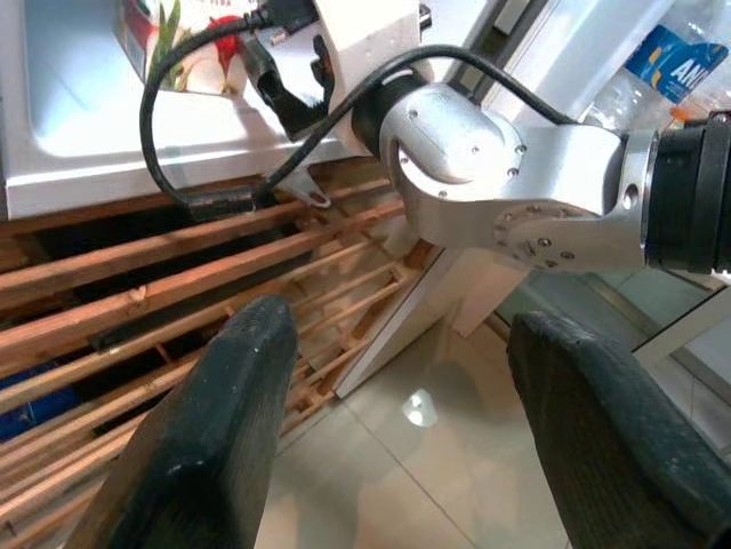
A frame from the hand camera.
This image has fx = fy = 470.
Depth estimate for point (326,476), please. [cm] Roughly 86.4 cm.
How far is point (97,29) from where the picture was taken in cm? Roughly 27.9 cm.
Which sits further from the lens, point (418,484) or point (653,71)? Point (418,484).
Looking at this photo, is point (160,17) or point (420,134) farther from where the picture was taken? Point (160,17).
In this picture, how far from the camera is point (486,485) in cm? Roughly 96.7 cm.
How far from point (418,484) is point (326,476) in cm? Roughly 18.9 cm.
